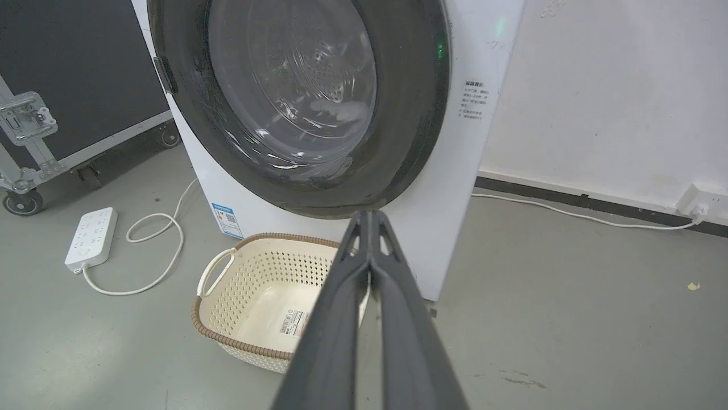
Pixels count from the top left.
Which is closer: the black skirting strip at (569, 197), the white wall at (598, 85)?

white wall

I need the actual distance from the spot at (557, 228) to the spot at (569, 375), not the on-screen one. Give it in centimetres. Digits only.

45.4

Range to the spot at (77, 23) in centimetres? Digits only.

78.7

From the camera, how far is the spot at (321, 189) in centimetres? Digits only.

47.5

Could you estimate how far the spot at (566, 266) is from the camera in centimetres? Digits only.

73.1

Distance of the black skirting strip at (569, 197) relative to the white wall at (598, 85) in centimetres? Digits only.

35.2

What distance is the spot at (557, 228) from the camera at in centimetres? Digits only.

84.1

